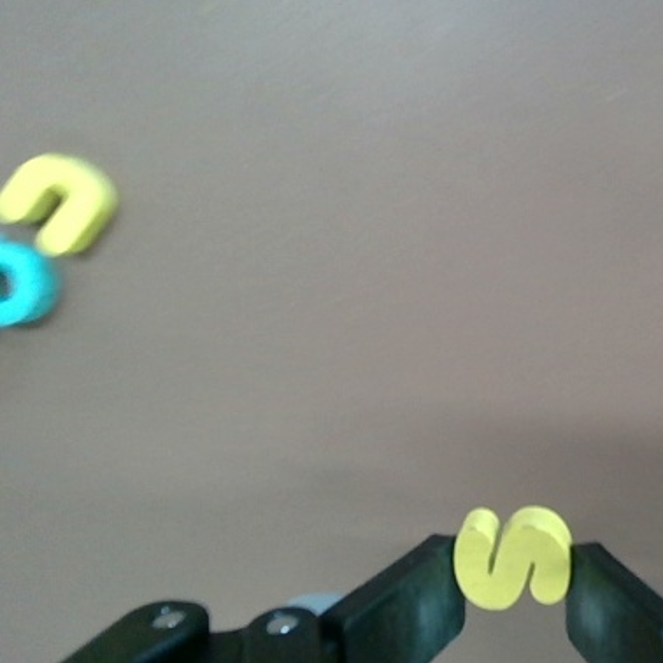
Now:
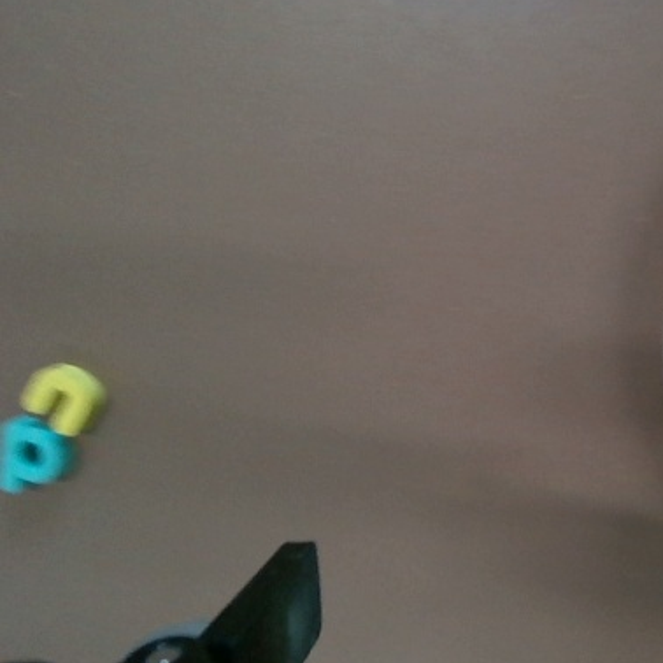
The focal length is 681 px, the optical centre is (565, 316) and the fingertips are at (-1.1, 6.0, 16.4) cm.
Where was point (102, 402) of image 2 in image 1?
[110, 209]
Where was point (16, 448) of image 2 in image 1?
out of view
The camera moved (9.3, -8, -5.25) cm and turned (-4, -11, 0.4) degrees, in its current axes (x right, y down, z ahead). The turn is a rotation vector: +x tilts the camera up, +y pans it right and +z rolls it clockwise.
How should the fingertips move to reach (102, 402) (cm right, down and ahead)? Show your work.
Same point in image 1: (110, 209)
Lens distortion: small
With the camera's turn undone = (110, 209) rotated by (4, 11, -0.4) degrees = (274, 175)
Disparity in y = 175 − 402 = -227 px
Pixels from centre = 175 − 316 = -141 px
Depth = (focal length × move down − pixels from centre × move ahead) ÷ disparity = (681 × (-8) − (-141) × (-5.25)) ÷ (-227) = (-5448 − 740.25) ÷ (-227) = -6188.25 ÷ (-227) = 27.3 cm
Right of the camera ≈ -18.8 cm
Down from the camera ≈ 3.5 cm
Offset = (right, down, depth) − fingertips = (-18.8, 3.5, 27.3) − (-1.1, 6.0, 16.4) = (-17.7, -2.5, 10.9) cm
If I closed now, would that point be between the fingertips? no
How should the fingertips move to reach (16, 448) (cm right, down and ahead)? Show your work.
Same point in image 1: out of view, so can't triangulate
Depth ≈ 27.3 cm
Right of the camera ≈ -22.3 cm
Down from the camera ≈ 5.3 cm
Offset = (right, down, depth) − fingertips = (-22.3, 5.3, 27.3) − (-1.1, 6.0, 16.4) = (-21.2, -0.7, 10.9) cm
If I closed now, would that point be between the fingertips? no
